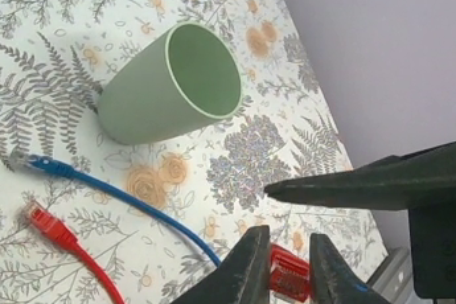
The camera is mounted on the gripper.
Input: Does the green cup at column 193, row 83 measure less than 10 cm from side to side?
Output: Yes
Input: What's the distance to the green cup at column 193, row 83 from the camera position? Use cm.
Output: 43.0 cm
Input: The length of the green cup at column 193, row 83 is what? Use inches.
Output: 4.6 in
